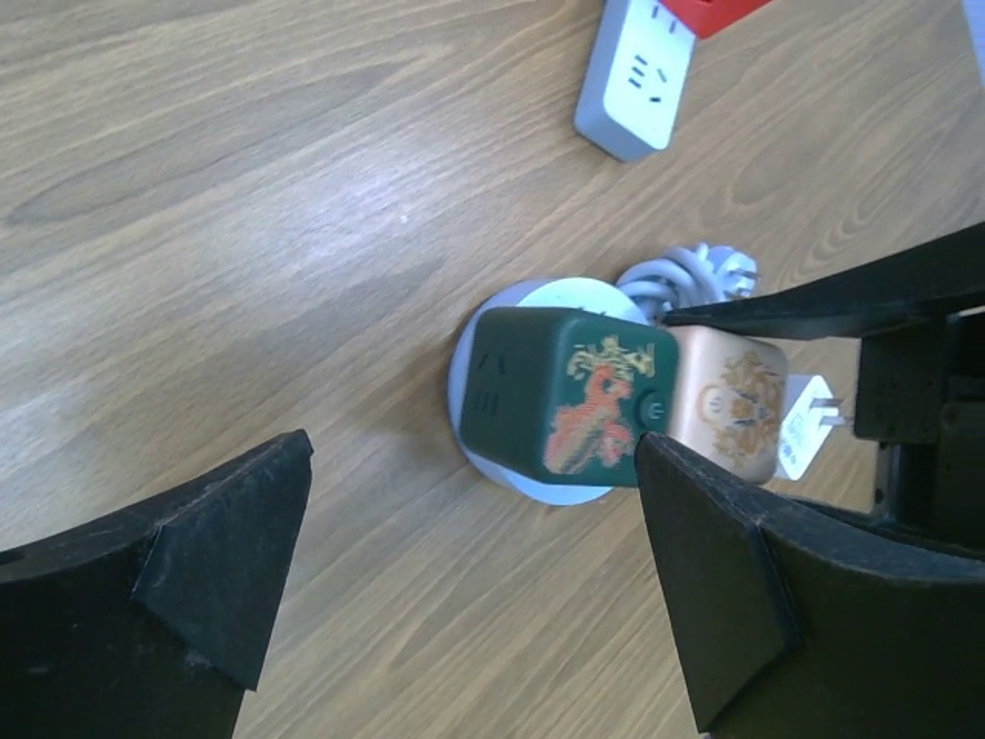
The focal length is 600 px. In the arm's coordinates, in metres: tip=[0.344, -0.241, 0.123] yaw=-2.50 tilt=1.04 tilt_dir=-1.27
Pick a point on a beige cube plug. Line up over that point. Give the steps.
Beige cube plug: pixel (727, 414)
Going straight down, the gripper lands at: (351, 432)
Offset right in the picture ≈ 0.110 m
Offset up in the picture ≈ 0.007 m
Picture right, in the arm's axes = (cos(yaw), sin(yaw)) = (cos(-2.50), sin(-2.50)) = (-0.801, -0.598)
Picture up, in the arm's axes = (-sin(yaw), cos(yaw)) = (0.598, -0.801)
Move = offset right × picture right + offset up × picture up = 0.110 × (-0.801, -0.598) + 0.007 × (0.598, -0.801) = (-0.084, -0.071) m
Goal = tip + move = (0.344, -0.241) + (-0.084, -0.071) = (0.260, -0.312) m
Length of the move = √((-0.084)² + (-0.071)²) = 0.110 m
Lined up to begin with (within 0.02 m)? 0.110 ≥ 0.02, so no
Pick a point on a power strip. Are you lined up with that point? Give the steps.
Power strip: pixel (644, 46)
Going straight down, the gripper lands at: (351, 432)
Offset right in the picture ≈ 0.133 m
Offset up in the picture ≈ 0.184 m
Picture right, in the arm's axes = (cos(yaw), sin(yaw)) = (cos(-2.50), sin(-2.50)) = (-0.801, -0.598)
Picture up, in the arm's axes = (-sin(yaw), cos(yaw)) = (0.598, -0.801)
Move = offset right × picture right + offset up × picture up = 0.133 × (-0.801, -0.598) + 0.184 × (0.598, -0.801) = (0.003, -0.227) m
Goal = tip + move = (0.344, -0.241) + (0.003, -0.227) = (0.347, -0.468) m
Length of the move = √(0.003² + (-0.227)²) = 0.227 m
Lined up (within 0.02 m)? 0.227 ≥ 0.02, so no
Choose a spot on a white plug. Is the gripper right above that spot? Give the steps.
White plug: pixel (811, 407)
Going straight down, the gripper lands at: (351, 432)
Offset right in the picture ≈ 0.227 m
Offset up in the picture ≈ 0.009 m
Picture right, in the arm's axes = (cos(yaw), sin(yaw)) = (cos(-2.50), sin(-2.50)) = (-0.801, -0.598)
Picture up, in the arm's axes = (-sin(yaw), cos(yaw)) = (0.598, -0.801)
Move = offset right × picture right + offset up × picture up = 0.227 × (-0.801, -0.598) + 0.009 × (0.598, -0.801) = (-0.176, -0.143) m
Goal = tip + move = (0.344, -0.241) + (-0.176, -0.143) = (0.168, -0.384) m
Length of the move = √((-0.176)² + (-0.143)²) = 0.227 m
Lined up (within 0.02 m)? 0.227 ≥ 0.02, so no
